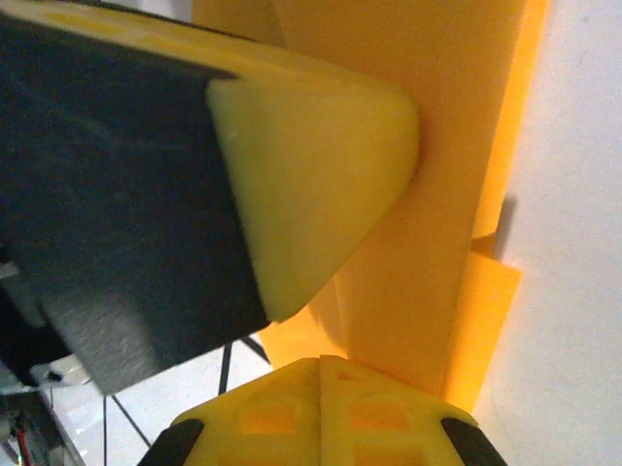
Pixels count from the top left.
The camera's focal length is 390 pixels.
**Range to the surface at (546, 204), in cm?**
The surface at (546, 204) sits about 6 cm away.

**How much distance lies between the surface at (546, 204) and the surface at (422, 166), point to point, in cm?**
That's roughly 2 cm.

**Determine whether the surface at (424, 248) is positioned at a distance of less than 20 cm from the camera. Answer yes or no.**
Yes.

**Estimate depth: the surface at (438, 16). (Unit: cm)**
6 cm from the camera.

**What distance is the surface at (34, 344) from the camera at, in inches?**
I'd say 3 in.

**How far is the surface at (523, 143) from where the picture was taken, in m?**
Somewhere near 0.06 m.

